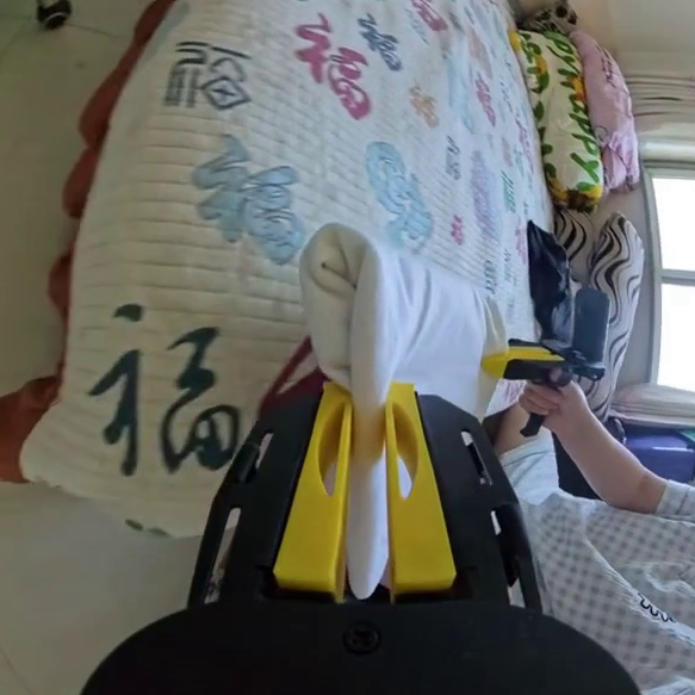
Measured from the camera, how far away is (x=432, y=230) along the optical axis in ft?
1.255

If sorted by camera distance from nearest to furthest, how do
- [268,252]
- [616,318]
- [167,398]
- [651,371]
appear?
[167,398], [268,252], [616,318], [651,371]

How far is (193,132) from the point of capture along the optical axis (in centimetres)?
15.9

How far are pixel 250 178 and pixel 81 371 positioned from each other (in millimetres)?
144

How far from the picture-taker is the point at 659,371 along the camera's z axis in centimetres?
124.1

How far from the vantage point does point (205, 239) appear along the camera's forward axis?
6.71 inches

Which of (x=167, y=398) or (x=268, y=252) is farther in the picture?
(x=268, y=252)

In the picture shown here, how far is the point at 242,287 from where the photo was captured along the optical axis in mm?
187

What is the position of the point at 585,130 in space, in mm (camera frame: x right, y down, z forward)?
(964, -933, 1004)

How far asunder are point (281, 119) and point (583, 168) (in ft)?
4.606

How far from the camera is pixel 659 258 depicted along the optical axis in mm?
1222

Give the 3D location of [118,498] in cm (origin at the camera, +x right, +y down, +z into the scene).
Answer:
(-12.4, 7.7, 14.3)

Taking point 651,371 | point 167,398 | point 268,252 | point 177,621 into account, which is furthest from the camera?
point 651,371

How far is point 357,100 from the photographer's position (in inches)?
10.48

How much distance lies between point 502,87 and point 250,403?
97.5 centimetres

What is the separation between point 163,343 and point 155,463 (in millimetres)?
63

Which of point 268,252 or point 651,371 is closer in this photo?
point 268,252

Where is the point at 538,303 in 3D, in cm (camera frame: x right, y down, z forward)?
(52.1, -13.0, 82.3)

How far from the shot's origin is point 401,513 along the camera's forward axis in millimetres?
70

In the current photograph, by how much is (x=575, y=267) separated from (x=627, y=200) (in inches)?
23.40

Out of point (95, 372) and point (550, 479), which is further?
point (550, 479)

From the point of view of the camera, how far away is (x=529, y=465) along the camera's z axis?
651 mm
